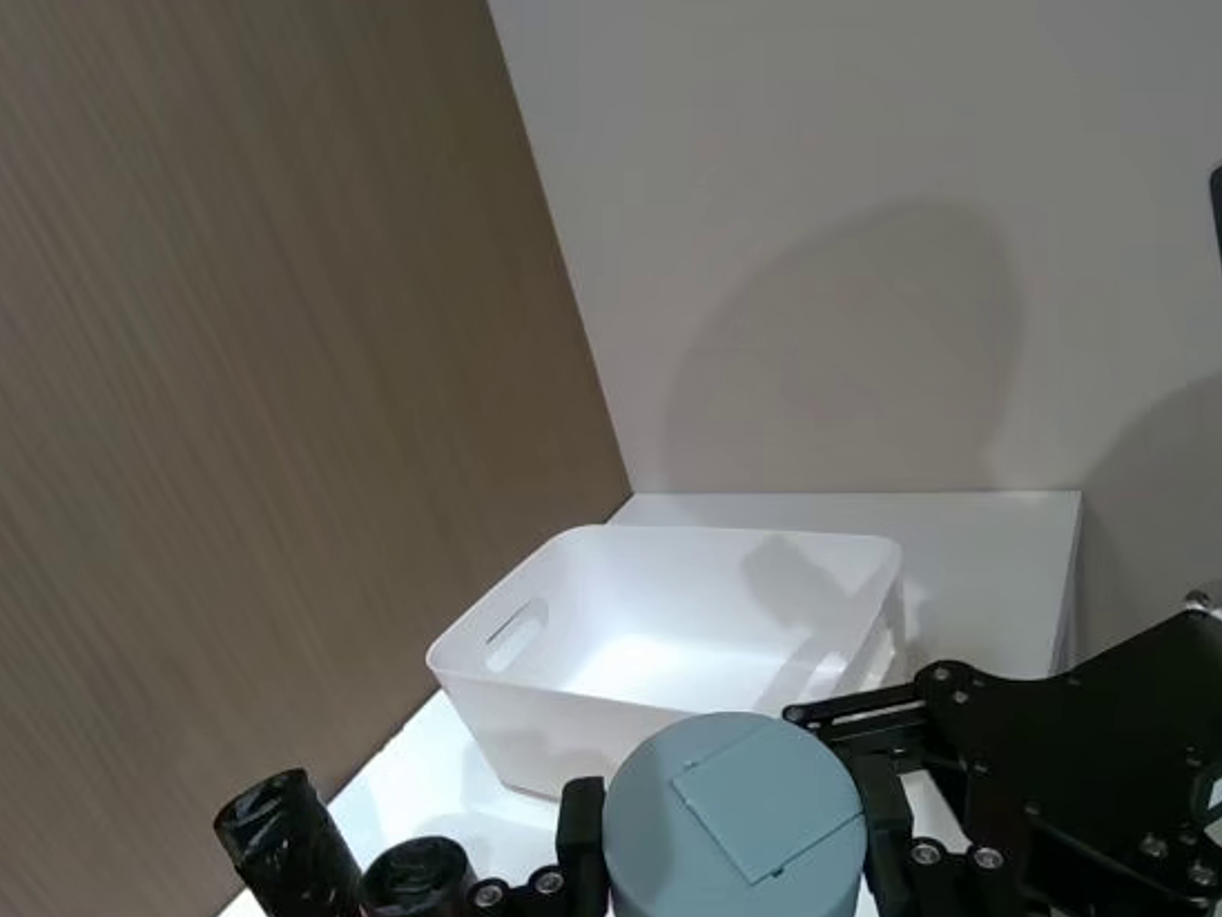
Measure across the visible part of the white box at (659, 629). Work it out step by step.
Actual size ≈ 32.5 cm
Endpoints: (452, 700), (898, 548)
Size in the image = √((898 - 452)² + (700 - 548)²) = 471 px
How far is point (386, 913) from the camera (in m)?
0.34
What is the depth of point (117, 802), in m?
0.54
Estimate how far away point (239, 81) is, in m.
0.59
